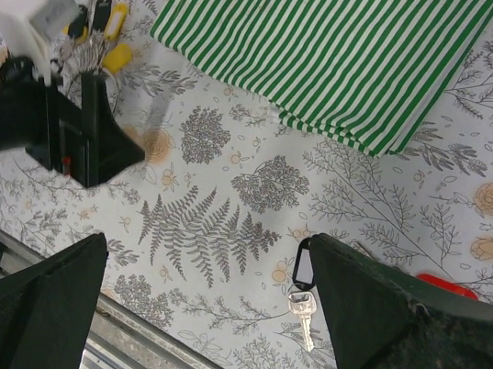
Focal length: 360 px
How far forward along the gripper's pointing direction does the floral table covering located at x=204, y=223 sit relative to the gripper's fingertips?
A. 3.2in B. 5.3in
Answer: B.
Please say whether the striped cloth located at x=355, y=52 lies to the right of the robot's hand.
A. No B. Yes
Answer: B.
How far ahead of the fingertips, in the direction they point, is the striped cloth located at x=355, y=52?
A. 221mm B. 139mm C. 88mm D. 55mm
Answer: A.
